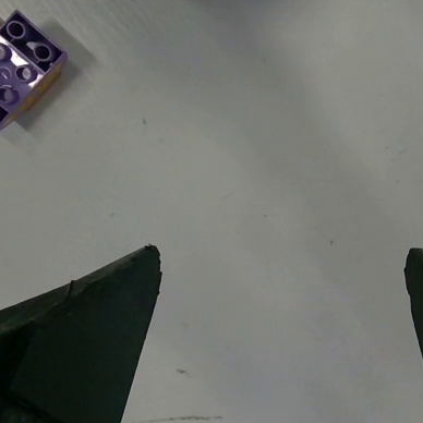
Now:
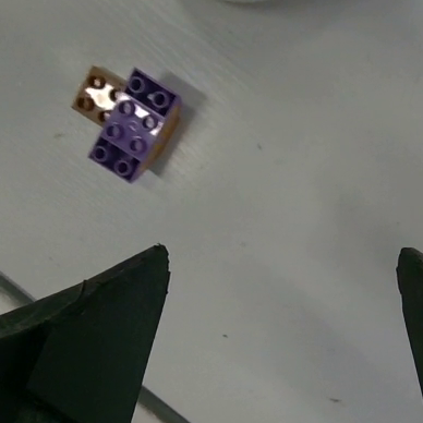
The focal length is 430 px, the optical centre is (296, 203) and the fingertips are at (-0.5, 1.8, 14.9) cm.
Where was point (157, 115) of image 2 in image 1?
[36, 67]
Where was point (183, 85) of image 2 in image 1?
[70, 40]
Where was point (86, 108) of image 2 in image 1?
out of view
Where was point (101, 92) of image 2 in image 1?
out of view
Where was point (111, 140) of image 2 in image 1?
out of view
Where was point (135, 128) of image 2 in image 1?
[8, 76]
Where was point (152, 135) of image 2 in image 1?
[27, 88]
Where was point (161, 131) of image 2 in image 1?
[38, 85]
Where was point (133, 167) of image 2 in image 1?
out of view
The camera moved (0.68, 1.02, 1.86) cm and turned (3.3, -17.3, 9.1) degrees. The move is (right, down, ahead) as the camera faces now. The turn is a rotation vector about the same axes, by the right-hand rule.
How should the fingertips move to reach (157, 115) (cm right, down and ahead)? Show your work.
Same point in image 1: (36, 67)
Lens distortion: small, but the shift is too small to rely on once the turn is undone
Depth ≈ 25.7 cm
Right of the camera = (x − centre x) × depth / focal length = (157 − 296) × 25.7 / 430 = -8.3 cm
Down from the camera = (y − centre y) × depth / focal length = (115 − 203) × 25.7 / 430 = -5.3 cm
From the fingertips = (right, down, depth) − fingertips = (-8.3, -5.3, 25.7) − (-0.5, 1.8, 14.9) = (-7.8, -7.1, 10.8) cm
Between the fingers? no
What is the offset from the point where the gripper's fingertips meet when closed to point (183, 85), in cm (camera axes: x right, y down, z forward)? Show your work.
Same point in image 1: (70, 40)
Lens distortion: small
Corrected for the turn = (70, 40) rotated by (-3.3, 17.3, -9.1) degrees = (201, 107)
Parallax in y = 107 − 85 = 22 px
Pixels from centre = 107 − 203 = -96 px
Depth = (focal length × move down − pixels from centre × move ahead) / parallax = (430 × 1.02 − (-96) × 1.86) / 22 = (438.6 − (-178.56)) / 22 = 617.16 / 22 = 28.1 cm
Right of the camera = (x − centre x) × depth / focal length = (183 − 296) × 28.1 / 430 = -7.4 cm
Down from the camera = (y − centre y) × depth / focal length = (85 − 203) × 28.1 / 430 = -7.7 cm
From the fingertips = (right, down, depth) − fingertips = (-7.4, -7.7, 28.1) − (-0.5, 1.8, 14.9) = (-6.9, -9.5, 13.2) cm
Between the fingers? no
